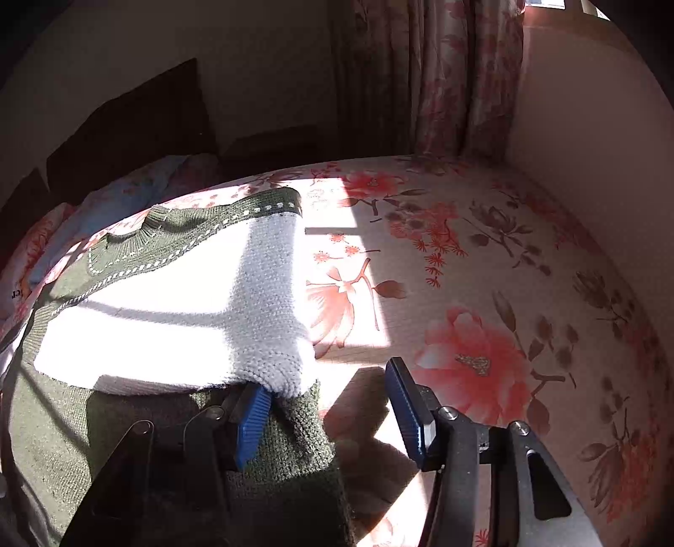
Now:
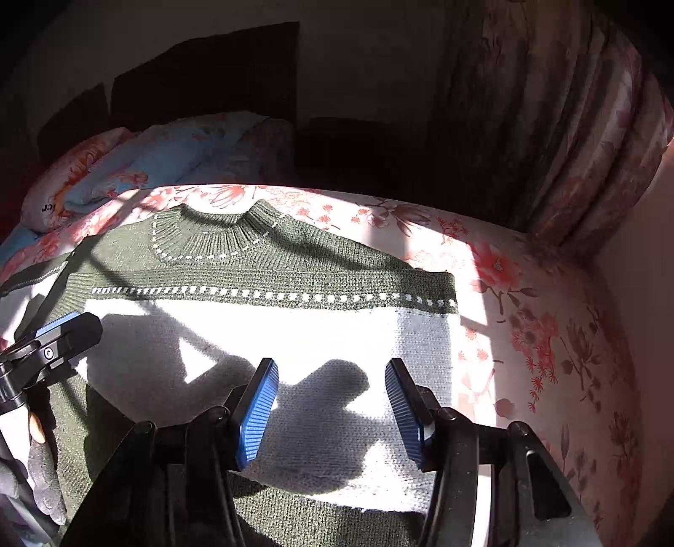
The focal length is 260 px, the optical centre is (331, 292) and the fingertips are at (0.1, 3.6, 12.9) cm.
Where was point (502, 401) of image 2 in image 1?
[385, 283]
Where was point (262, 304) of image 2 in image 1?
[152, 269]
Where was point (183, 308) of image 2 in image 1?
[103, 293]
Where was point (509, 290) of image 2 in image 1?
[385, 197]
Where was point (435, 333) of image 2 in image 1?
[272, 232]
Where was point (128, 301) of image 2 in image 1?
[72, 307]
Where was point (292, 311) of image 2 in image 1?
[169, 265]
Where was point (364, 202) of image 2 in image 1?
[244, 181]
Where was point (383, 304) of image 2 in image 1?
[224, 226]
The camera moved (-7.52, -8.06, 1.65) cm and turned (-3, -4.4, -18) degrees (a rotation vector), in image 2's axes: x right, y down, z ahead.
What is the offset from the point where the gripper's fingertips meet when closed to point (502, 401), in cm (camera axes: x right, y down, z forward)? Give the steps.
Same point in image 1: (385, 283)
Lens distortion: too large to triangulate
Depth by eye ≈ 14.7 cm
Right of the camera ≈ 12.4 cm
Down from the camera ≈ 7.9 cm
From the fingertips = (right, down, depth) − fingertips = (12.4, 7.9, 14.7) − (0.1, 3.6, 12.9) = (12.3, 4.3, 1.8) cm
If I closed now, would that point be between the fingertips? no
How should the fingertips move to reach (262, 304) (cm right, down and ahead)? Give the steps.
Same point in image 1: (152, 269)
Lens distortion: too large to triangulate
Depth by eye ≈ 17.1 cm
Right of the camera ≈ -4.7 cm
Down from the camera ≈ 0.7 cm
From the fingertips = (right, down, depth) − fingertips = (-4.7, 0.7, 17.1) − (0.1, 3.6, 12.9) = (-4.8, -2.9, 4.2) cm
If I closed now, would that point be between the fingertips? no
